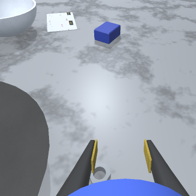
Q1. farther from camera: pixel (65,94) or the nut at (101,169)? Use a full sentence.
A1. Between pixel (65,94) and the nut at (101,169), the greater distance from the camera belongs to pixel (65,94).

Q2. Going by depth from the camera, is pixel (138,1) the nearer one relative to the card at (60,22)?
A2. no

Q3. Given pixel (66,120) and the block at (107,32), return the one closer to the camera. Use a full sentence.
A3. Of pixel (66,120) and the block at (107,32), the lower depth value goes to pixel (66,120).

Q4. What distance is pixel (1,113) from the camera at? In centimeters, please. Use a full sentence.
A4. The distance between the lens and pixel (1,113) is 19.1 cm.

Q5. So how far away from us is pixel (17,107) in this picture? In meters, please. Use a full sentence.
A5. From the lens, pixel (17,107) is about 0.187 m away.

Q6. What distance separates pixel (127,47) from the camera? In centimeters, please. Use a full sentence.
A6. Looking through the camera, pixel (127,47) is about 29.5 cm away.

